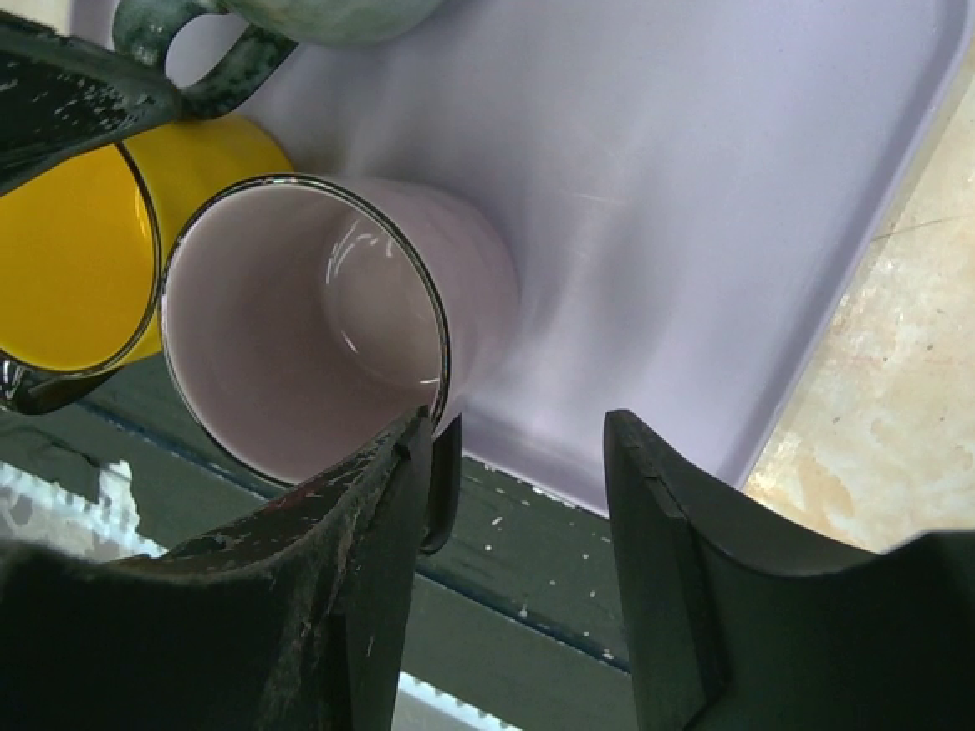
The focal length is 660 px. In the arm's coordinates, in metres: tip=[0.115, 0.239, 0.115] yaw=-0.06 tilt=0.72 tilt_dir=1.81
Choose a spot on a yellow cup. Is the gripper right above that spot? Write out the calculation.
Yellow cup: at (87, 230)
Spot straight below the gripper: (589, 340)
Error right in the picture: about -0.185 m
Error up in the picture: about 0.039 m
Picture right, in the arm's axes = (cos(yaw), sin(yaw)) = (cos(-0.06), sin(-0.06)) = (0.998, -0.060)
Picture up, in the arm's axes = (-sin(yaw), cos(yaw)) = (0.060, 0.998)
Move = error right * picture right + error up * picture up = -0.185 * (0.998, -0.060) + 0.039 * (0.060, 0.998) = (-0.182, 0.050) m
Target = tip + move = (0.115, 0.239) + (-0.182, 0.050) = (-0.067, 0.289) m
Distance to move = sqrt((-0.182)^2 + 0.050^2) = 0.189 m
Lined up (within 0.02 m)? 0.189 >= 0.02, so no
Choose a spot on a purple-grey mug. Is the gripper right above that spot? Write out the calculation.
Purple-grey mug: at (328, 305)
Spot straight below the gripper: (589, 340)
Error right in the picture: about -0.101 m
Error up in the picture: about 0.010 m
Picture right, in the arm's axes = (cos(yaw), sin(yaw)) = (cos(-0.06), sin(-0.06)) = (0.998, -0.060)
Picture up, in the arm's axes = (-sin(yaw), cos(yaw)) = (0.060, 0.998)
Move = error right * picture right + error up * picture up = -0.101 * (0.998, -0.060) + 0.010 * (0.060, 0.998) = (-0.100, 0.016) m
Target = tip + move = (0.115, 0.239) + (-0.100, 0.016) = (0.015, 0.255) m
Distance to move = sqrt((-0.100)^2 + 0.016^2) = 0.101 m
Lined up (within 0.02 m)? 0.101 >= 0.02, so no
